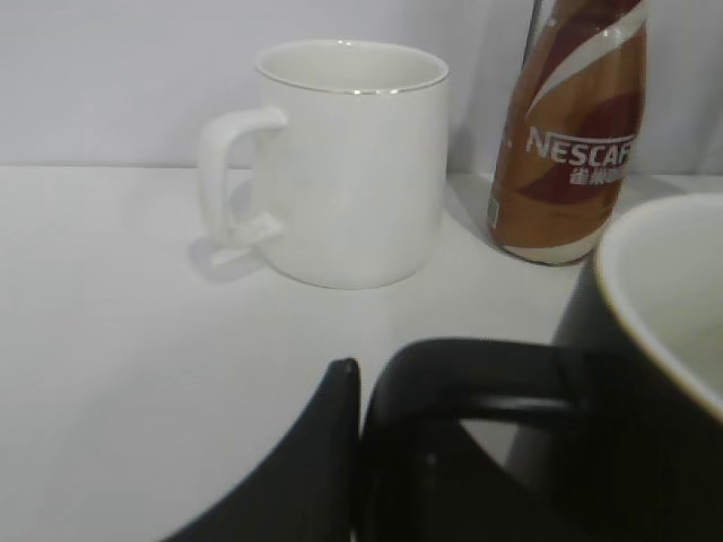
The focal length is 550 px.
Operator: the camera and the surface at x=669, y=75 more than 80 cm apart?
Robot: no
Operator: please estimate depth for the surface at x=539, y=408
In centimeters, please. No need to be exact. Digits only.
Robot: 8
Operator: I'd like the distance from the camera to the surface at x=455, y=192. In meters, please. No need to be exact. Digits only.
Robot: 0.33
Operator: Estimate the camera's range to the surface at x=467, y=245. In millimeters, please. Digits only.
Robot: 278
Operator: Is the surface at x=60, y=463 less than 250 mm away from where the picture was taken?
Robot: yes
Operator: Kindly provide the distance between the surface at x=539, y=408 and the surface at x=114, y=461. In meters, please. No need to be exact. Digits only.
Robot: 0.13
